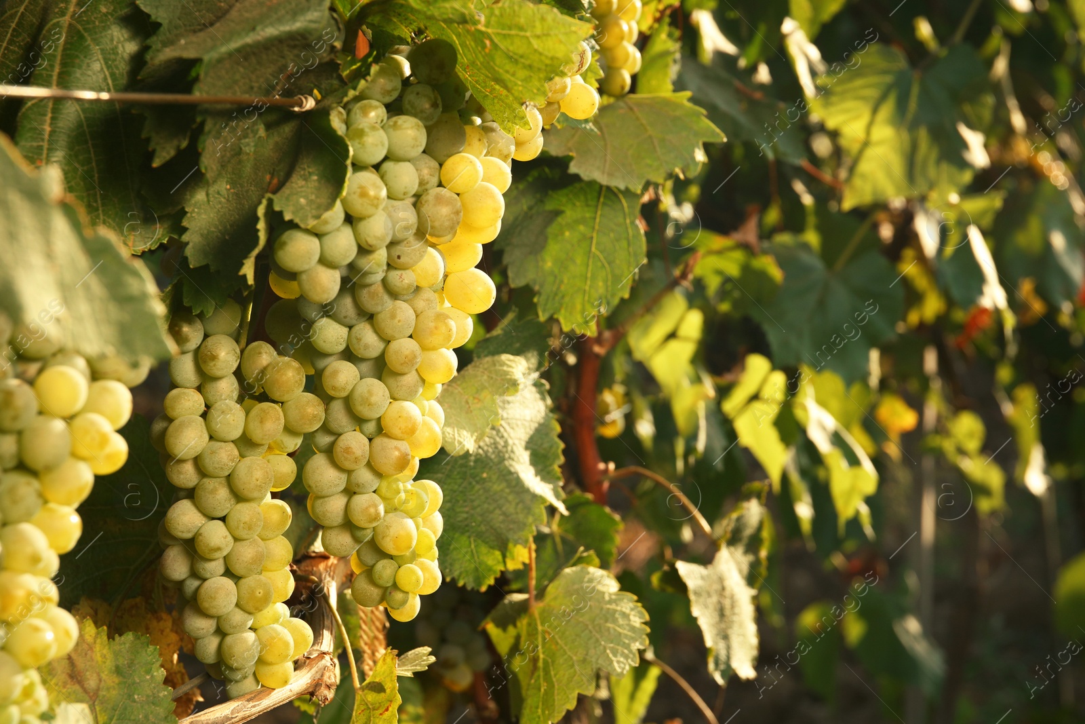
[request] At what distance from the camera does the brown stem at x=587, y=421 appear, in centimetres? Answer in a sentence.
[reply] I'd say 70.0 centimeters.
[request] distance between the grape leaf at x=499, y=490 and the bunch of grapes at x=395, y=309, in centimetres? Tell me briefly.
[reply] Estimated: 13.8 centimeters.
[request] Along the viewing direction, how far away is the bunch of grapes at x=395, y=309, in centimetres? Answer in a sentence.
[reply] I'd estimate 42.9 centimeters.
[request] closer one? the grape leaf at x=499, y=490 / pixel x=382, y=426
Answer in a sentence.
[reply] The closer one is pixel x=382, y=426.
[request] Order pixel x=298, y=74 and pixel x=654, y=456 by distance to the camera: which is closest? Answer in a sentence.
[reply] That's pixel x=298, y=74.
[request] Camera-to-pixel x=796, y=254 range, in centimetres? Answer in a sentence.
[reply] It's roughly 85.1 centimeters from the lens.
